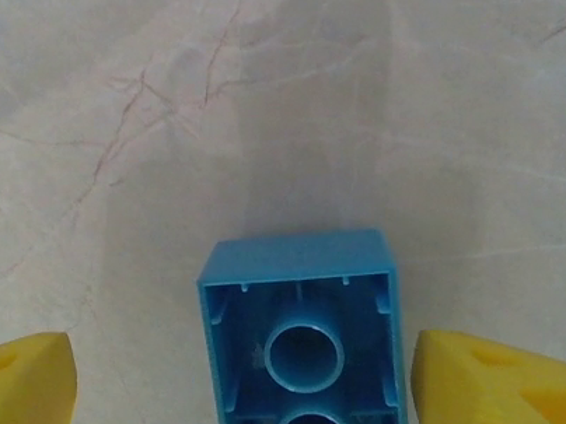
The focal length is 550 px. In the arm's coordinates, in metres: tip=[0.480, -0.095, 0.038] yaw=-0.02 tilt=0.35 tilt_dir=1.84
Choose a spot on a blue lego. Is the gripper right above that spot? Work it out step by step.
Blue lego: at (301, 363)
Spot straight below the gripper: (243, 351)
Gap right in the image ≈ 0.010 m
Gap up in the image ≈ -0.002 m
Image right, in the arm's axes = (cos(yaw), sin(yaw)) = (cos(-0.02), sin(-0.02)) = (1.000, -0.020)
Image up, in the arm's axes = (-sin(yaw), cos(yaw)) = (0.020, 1.000)
Move = gap right * image right + gap up * image up = 0.010 * (1.000, -0.020) + (-0.002) * (0.020, 1.000) = (0.010, -0.002) m
New position = tip + move = (0.480, -0.095) + (0.010, -0.002) = (0.490, -0.097) m
Distance to move = sqrt(0.010^2 + (-0.002)^2) = 0.010 m
Lined up (within 0.02 m)? 0.010 < 0.02, so yes
